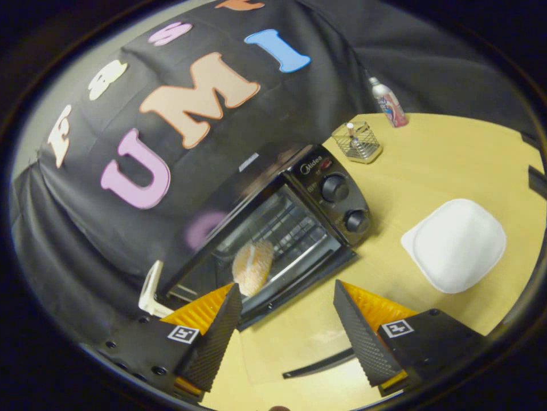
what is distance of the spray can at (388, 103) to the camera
39.2 cm
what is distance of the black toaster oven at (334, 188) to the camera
19.5 cm
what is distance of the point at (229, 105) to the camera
57.1 cm
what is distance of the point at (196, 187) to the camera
67.3 cm
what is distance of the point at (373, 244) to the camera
26.6 cm
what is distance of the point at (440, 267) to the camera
15.7 cm
